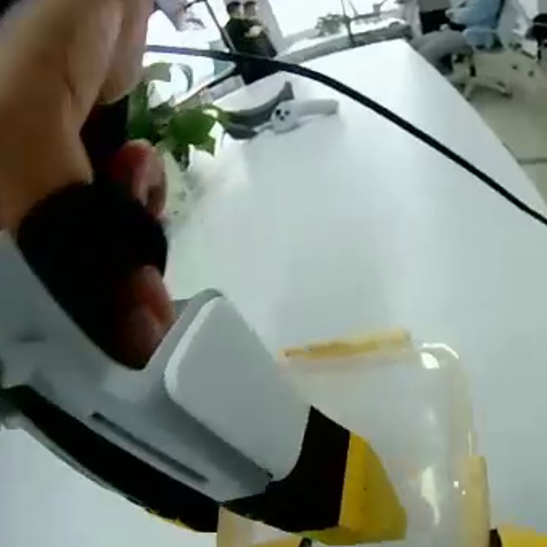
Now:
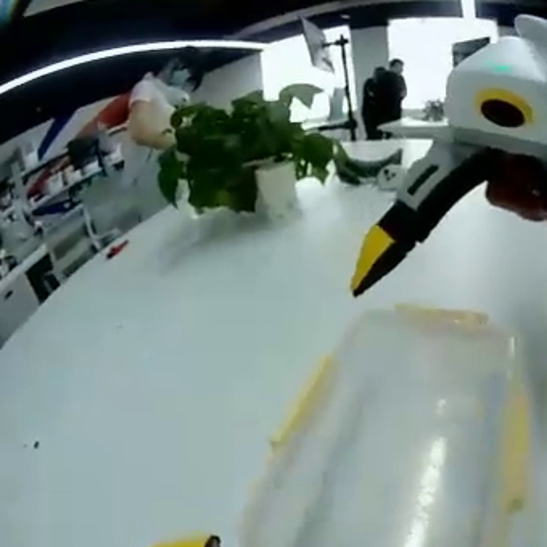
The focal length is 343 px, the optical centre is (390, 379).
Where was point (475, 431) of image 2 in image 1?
[444, 444]
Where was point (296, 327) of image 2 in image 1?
hidden
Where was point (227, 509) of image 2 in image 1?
out of view
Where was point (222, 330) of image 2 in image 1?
hidden
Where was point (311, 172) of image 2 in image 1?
[195, 150]
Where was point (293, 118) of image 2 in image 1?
[154, 103]
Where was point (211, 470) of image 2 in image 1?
out of view
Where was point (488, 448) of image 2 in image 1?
[463, 461]
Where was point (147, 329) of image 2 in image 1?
hidden
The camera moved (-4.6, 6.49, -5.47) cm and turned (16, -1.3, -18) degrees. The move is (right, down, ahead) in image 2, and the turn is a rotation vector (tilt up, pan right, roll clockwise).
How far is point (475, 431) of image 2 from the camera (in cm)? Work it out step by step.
Match in image 1: (444, 444)
Lens distortion: small
Corrected for the turn = (444, 444) rotated by (-16, 1.3, 18) degrees = (417, 568)
Shift in y = 568 - 431 = 137 px
Pixels from centre = 568 - 379 = 189 px
Depth = (focal length × move down - pixels from centre × move ahead) / shift = (343 × 6.49 - 189 × (-5.47)) / 137 = (2226.07 - (-1033.83)) / 137 = 3259.9 / 137 = 23.8 cm
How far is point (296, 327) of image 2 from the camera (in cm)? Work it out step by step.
Match in image 1: hidden, so can't triangulate
Depth by eye ≈ 33.6 cm
